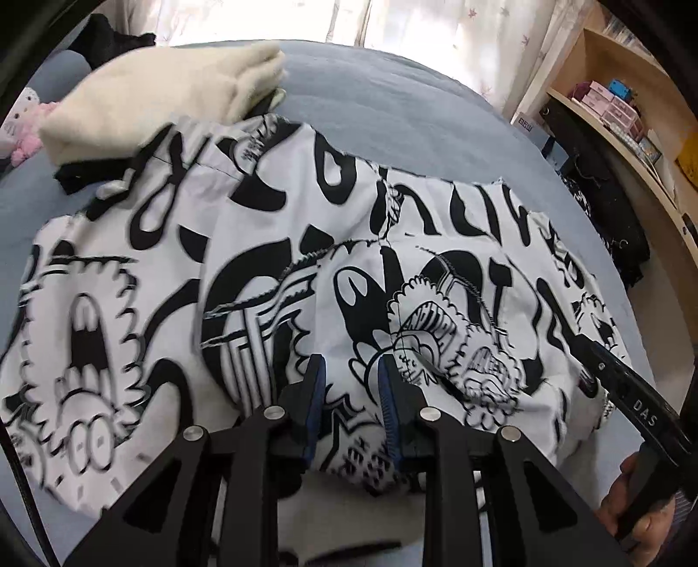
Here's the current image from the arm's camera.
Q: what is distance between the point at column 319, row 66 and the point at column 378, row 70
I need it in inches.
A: 7.1 in
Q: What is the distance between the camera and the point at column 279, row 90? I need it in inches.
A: 12.6 in
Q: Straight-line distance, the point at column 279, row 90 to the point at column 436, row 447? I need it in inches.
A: 18.2 in
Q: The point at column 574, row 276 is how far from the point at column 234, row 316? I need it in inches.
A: 15.7 in
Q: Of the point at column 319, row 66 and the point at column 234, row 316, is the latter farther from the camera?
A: no
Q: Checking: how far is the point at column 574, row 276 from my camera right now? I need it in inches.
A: 10.7 in
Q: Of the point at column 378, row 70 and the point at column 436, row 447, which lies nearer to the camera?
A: the point at column 436, row 447
